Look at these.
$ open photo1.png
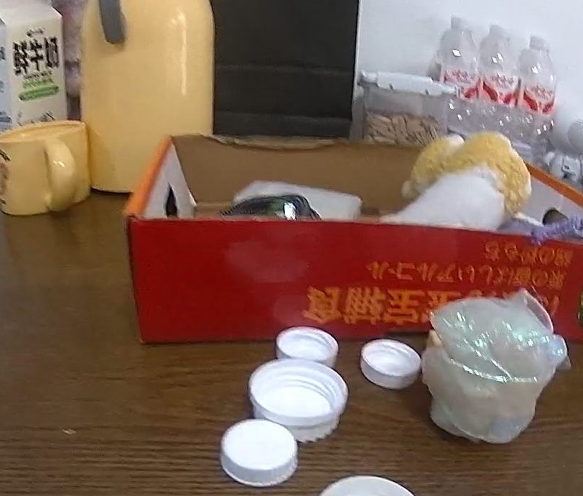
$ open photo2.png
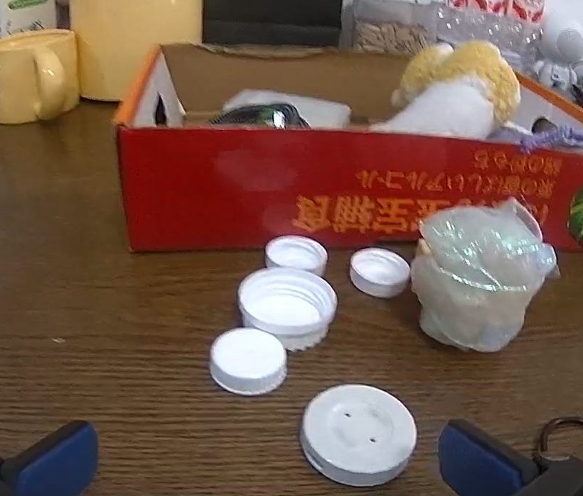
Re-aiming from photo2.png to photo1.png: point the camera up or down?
up

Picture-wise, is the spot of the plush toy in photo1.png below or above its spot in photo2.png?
below

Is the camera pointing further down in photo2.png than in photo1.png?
yes

